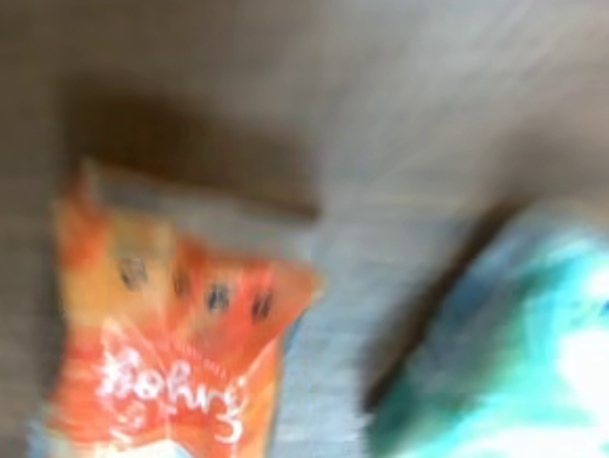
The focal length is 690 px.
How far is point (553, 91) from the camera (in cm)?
13.3
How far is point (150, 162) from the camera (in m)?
0.14
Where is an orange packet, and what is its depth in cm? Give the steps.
Position in the image: (181, 309)
Edges: (67, 334), (278, 390)
Size in the image = √((278 - 67)² + (390 - 334)²) = 218 px
Real size ≈ 4.0 cm
Distance from the camera = focal length × real size / size in the image = 690 × 4.0 / 218 = 12.7 cm
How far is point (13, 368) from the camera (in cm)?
16.4
